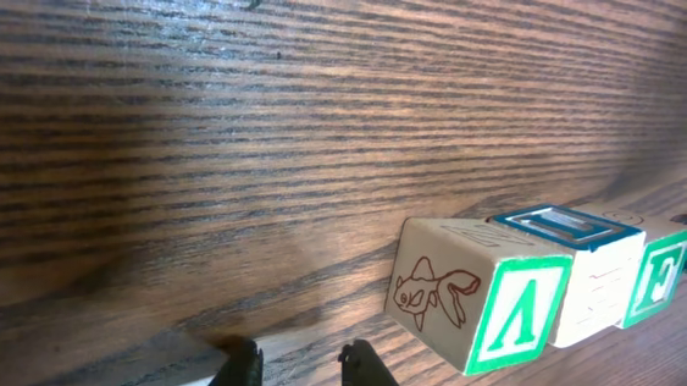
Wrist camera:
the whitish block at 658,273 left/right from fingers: Right by 11.3 cm
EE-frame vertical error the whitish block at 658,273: Up by 0.4 cm
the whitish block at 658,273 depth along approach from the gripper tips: 3.3 cm
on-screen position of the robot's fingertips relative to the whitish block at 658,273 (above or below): Below
